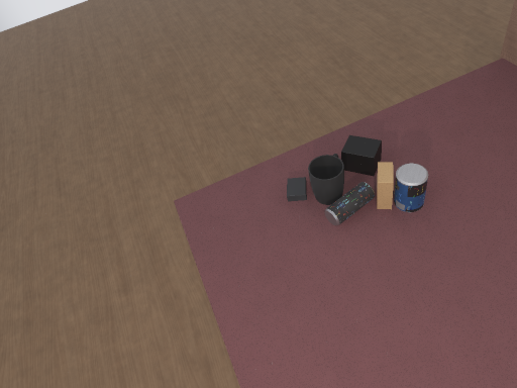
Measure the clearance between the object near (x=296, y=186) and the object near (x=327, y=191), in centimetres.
2 centimetres.
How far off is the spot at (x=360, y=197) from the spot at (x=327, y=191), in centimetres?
9 centimetres.
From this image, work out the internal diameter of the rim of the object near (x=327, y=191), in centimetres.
8 centimetres.
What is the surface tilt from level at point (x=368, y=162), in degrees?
89 deg.
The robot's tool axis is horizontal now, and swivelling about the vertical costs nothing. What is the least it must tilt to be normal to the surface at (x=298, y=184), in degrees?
90 deg.
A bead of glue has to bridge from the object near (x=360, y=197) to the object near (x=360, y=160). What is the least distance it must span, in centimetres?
6 centimetres.
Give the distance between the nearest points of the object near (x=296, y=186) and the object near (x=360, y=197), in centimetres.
8 centimetres.
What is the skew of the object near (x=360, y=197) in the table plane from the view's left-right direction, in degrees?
37 deg.
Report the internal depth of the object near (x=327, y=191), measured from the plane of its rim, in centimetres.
10 centimetres.
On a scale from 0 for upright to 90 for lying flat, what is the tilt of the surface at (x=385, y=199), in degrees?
0 deg.
